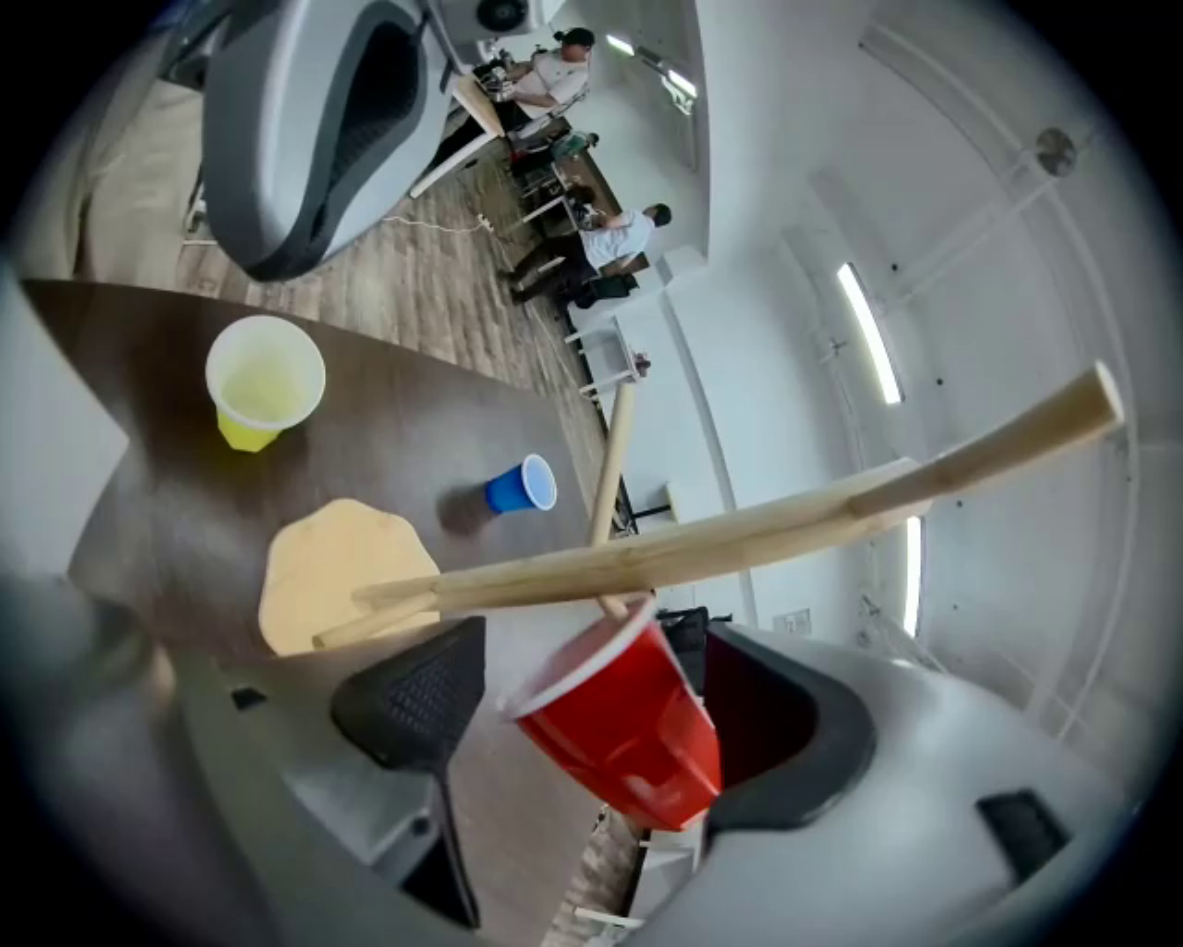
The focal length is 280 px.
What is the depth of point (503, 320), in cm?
205.7
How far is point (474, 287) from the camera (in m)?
1.739
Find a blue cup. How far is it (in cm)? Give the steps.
Position in the image: (540, 489)
Edges: (486, 486), (554, 480)
Size in pixels = sqrt((554 - 486)^2 + (486 - 480)^2) = 68 px
Real size: about 9.2 cm
Distance from the camera = focal length * real size / size in pixels = 280 * 9.2 / 68 = 37.9 cm
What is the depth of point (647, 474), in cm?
368.5
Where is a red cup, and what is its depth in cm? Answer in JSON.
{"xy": [614, 709], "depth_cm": 7.7}
